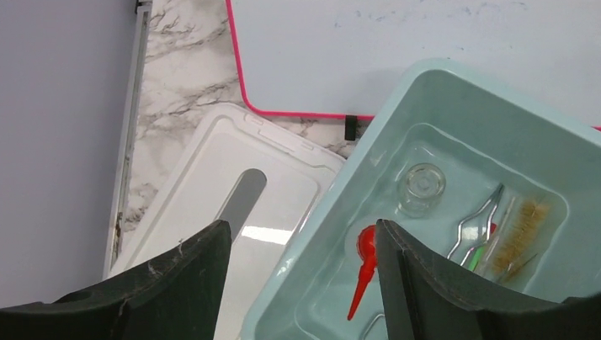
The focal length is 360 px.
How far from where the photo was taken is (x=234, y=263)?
1.439 feet

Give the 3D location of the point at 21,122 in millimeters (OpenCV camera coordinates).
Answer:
(-299, -51, 409)

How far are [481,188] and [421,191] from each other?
0.115 meters

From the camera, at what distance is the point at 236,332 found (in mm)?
419

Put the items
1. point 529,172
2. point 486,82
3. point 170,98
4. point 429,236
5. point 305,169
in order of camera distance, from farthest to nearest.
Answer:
1. point 170,98
2. point 305,169
3. point 429,236
4. point 529,172
5. point 486,82

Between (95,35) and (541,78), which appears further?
(95,35)

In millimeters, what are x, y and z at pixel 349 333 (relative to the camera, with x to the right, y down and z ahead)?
(55, 182, 395)

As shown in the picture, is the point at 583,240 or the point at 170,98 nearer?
the point at 583,240

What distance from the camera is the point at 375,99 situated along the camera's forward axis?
1.335 ft

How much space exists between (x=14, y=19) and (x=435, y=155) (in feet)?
1.586

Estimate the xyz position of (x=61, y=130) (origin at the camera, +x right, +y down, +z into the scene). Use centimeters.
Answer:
(-28.8, -4.7, 45.7)

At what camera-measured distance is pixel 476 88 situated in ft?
0.960

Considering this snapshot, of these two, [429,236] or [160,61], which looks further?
[160,61]

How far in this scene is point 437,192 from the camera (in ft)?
1.080

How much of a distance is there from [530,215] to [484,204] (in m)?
0.047

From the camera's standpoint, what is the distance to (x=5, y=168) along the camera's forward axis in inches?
15.37

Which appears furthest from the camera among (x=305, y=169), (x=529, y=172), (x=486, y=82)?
(x=305, y=169)

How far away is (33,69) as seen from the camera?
42.5 centimetres

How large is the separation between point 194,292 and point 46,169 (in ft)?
1.395

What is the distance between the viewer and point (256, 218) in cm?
44.5

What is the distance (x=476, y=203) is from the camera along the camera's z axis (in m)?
0.396

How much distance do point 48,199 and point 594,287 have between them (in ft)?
1.767

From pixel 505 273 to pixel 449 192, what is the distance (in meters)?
0.102
